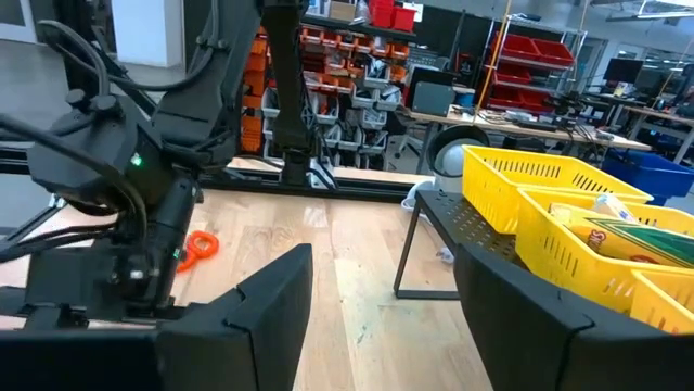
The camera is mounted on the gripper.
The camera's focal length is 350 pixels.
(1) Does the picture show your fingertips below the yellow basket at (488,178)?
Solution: yes
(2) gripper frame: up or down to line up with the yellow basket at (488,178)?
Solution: down
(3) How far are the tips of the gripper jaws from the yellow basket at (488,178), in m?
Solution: 0.267 m
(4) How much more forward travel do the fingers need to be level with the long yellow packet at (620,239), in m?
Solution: 0.098 m
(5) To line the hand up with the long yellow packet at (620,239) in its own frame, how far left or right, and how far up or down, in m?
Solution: 0.160 m right / 0.045 m down
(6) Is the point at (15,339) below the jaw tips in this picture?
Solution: yes
